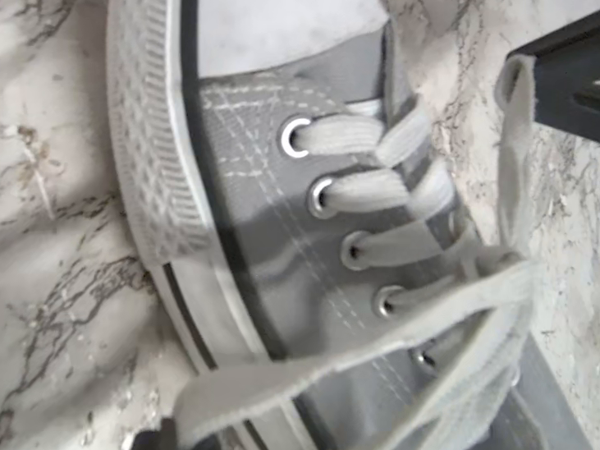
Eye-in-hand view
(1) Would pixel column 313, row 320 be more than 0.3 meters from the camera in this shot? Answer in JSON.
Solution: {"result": false}
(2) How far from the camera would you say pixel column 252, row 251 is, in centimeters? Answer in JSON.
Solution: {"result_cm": 11.8}
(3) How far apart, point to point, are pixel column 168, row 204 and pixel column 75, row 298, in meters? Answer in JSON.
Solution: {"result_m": 0.031}
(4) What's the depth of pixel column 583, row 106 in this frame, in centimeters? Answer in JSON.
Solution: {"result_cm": 16.3}
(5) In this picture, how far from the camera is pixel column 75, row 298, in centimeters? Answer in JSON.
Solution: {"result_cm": 12.0}
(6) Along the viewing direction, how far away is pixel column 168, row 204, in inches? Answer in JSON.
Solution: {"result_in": 4.5}
